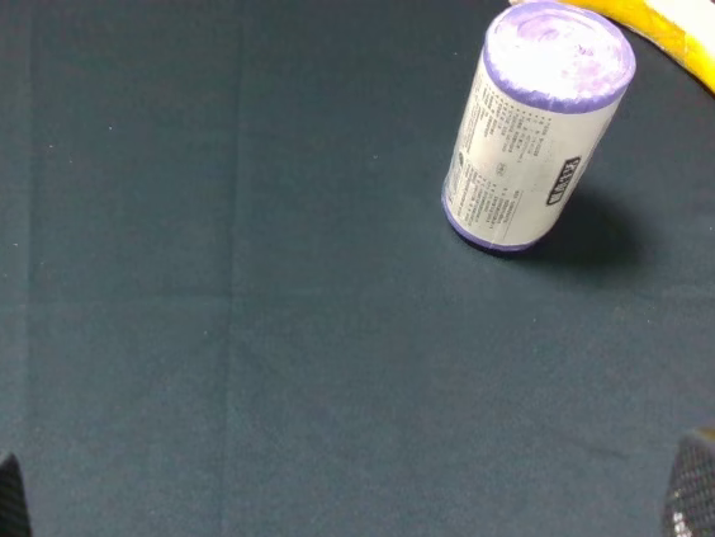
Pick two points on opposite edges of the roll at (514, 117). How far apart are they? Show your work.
Real size ≈ 6.4 cm
Opposite edges: (469, 94), (591, 157)
Size in pixels = √((591 − 469)² + (157 − 94)²) = 137 px
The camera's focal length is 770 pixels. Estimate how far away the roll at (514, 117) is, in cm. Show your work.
Depth = focal length × real size / size in pixels = 770 × 6.4 / 137 = 36.0 cm
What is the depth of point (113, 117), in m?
0.460
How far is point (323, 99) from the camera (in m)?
0.474
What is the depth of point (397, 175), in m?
0.445
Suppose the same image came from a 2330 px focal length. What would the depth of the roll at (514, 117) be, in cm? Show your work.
Depth = focal length × real size / size in pixels = 2330 × 6.4 / 137 = 108.8 cm
